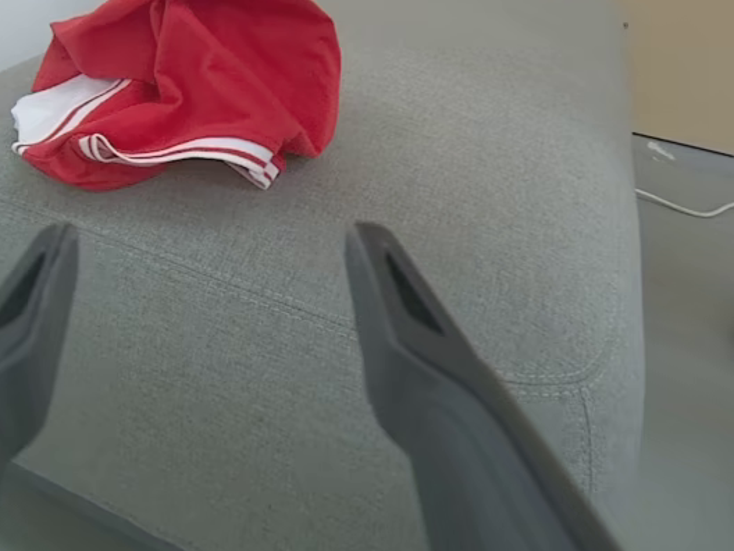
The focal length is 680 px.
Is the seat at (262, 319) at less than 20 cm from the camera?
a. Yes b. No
b

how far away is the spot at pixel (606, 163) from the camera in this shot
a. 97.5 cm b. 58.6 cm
b

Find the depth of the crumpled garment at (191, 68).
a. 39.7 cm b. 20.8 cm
a

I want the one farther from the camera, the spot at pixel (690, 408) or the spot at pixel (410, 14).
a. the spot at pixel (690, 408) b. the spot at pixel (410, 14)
a

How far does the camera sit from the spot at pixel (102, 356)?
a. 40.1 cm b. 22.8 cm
a

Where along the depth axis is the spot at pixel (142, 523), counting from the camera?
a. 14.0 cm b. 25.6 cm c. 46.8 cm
c

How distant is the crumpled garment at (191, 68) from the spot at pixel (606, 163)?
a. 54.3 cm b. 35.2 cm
b

